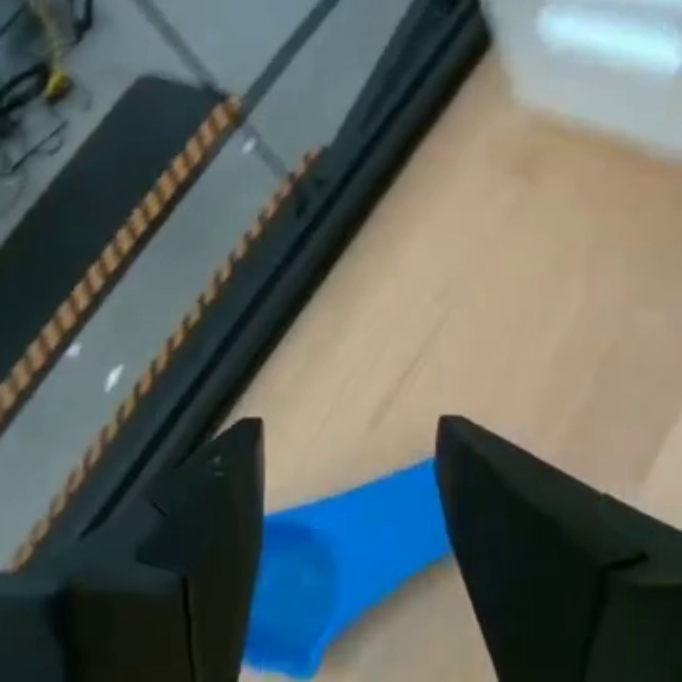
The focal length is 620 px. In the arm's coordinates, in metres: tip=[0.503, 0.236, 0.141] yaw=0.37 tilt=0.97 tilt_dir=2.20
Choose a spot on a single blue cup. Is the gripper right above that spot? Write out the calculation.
Single blue cup: at (338, 557)
Going straight down, the gripper lands at: (461, 596)
Error right in the image: about -0.040 m
Error up in the image: about 0.012 m
Image right, in the arm's axes = (cos(yaw), sin(yaw)) = (cos(0.37), sin(0.37)) = (0.932, 0.362)
Image up, in the arm's axes = (-sin(yaw), cos(yaw)) = (-0.362, 0.932)
Move = error right * image right + error up * image up = -0.040 * (0.932, 0.362) + 0.012 * (-0.362, 0.932) = (-0.042, -0.003) m
New position = tip + move = (0.503, 0.236) + (-0.042, -0.003) = (0.461, 0.233) m
Distance to move = sqrt((-0.042)^2 + (-0.003)^2) = 0.042 m
Lined up (within 0.02 m)? 0.042 >= 0.02, so no
